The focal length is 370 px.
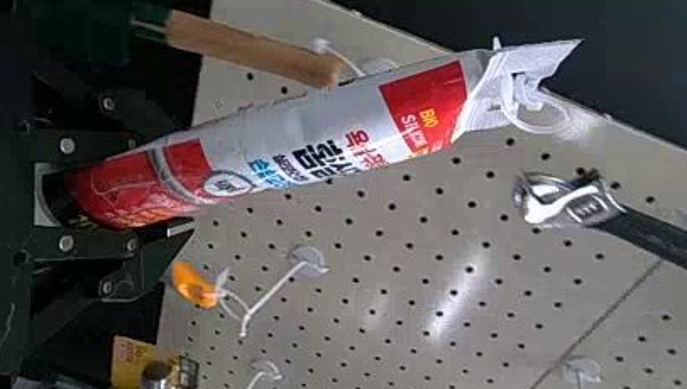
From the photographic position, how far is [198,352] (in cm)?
44.3

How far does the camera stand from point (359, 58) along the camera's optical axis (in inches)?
11.17

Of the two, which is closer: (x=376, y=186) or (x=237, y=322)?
(x=376, y=186)

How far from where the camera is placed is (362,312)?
1.231ft

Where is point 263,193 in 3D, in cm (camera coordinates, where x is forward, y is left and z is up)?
(33.4, 7.3, 0.1)

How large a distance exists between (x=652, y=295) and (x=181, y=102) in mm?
454

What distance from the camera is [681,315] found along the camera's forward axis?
1.040 ft

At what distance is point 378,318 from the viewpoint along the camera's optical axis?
0.376 m

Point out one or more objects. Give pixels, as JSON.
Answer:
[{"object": "tube", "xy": [305, 144]}]

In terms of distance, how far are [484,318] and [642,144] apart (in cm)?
19.8

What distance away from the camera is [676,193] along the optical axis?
0.279 m

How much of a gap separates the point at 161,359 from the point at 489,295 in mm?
316

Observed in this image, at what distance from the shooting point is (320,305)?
0.380 metres

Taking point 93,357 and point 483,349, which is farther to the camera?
point 93,357

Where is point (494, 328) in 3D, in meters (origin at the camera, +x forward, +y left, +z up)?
(0.357, -0.148, -0.132)

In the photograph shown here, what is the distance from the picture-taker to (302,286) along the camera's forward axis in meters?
0.373

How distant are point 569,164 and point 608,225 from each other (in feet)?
0.188

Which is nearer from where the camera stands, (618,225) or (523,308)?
(618,225)
